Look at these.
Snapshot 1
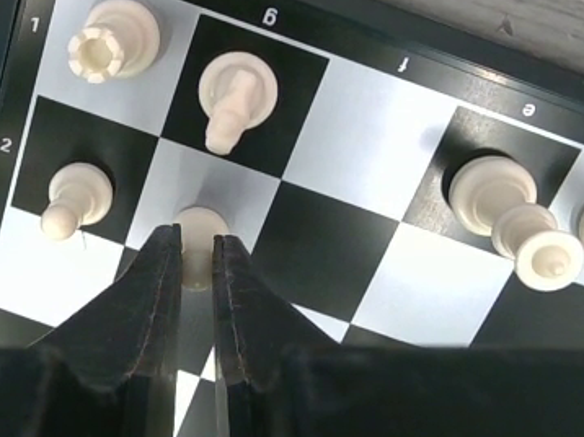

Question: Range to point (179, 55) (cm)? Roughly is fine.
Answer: 14

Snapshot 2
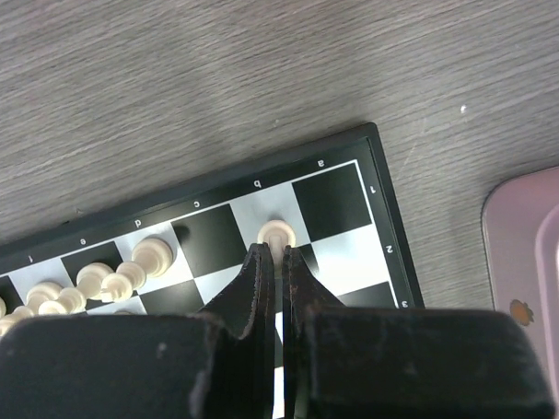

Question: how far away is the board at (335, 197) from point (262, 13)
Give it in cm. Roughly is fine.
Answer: 9

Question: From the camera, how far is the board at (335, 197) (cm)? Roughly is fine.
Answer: 17

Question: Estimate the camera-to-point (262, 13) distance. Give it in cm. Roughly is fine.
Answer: 17

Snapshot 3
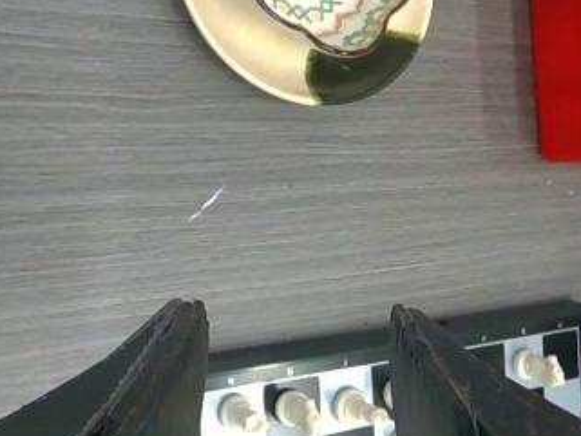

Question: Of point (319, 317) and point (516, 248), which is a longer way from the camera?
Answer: point (516, 248)

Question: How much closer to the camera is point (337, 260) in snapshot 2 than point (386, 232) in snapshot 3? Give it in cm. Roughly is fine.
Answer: 22

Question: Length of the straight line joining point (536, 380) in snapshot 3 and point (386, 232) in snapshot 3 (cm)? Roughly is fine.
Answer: 13

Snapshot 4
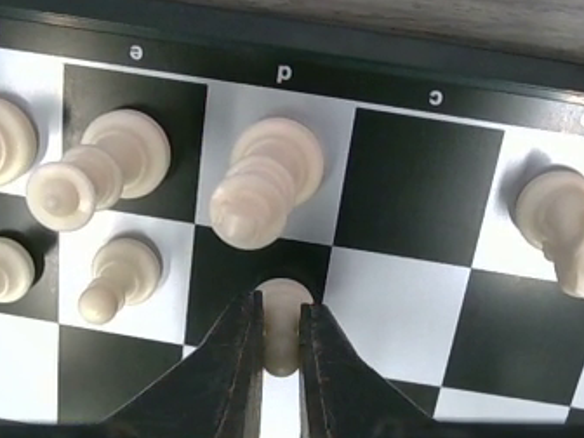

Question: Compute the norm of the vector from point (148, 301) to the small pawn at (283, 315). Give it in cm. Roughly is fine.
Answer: 4

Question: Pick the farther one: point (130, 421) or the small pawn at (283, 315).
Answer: small pawn at (283, 315)

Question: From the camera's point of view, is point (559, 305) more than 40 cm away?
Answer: No.

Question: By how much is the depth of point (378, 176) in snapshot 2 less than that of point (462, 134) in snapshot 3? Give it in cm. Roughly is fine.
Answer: 26

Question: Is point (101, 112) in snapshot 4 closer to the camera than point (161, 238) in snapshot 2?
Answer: Yes.

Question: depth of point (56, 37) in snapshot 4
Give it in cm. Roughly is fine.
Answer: 14

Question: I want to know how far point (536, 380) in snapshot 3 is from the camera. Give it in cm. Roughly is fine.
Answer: 43

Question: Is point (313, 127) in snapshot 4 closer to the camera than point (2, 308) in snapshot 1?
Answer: Yes.

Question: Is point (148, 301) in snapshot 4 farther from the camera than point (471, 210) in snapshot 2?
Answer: No.

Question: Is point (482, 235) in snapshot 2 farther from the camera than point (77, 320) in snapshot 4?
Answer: Yes.

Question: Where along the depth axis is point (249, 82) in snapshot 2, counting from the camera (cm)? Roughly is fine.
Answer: 18

